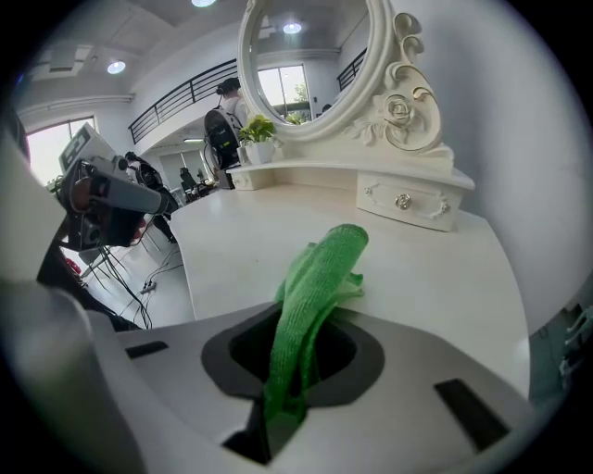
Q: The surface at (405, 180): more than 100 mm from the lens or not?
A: Yes.
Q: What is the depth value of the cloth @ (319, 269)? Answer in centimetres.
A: 7.3
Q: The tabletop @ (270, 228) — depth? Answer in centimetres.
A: 24.9
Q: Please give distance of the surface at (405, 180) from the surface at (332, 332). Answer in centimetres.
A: 21.5
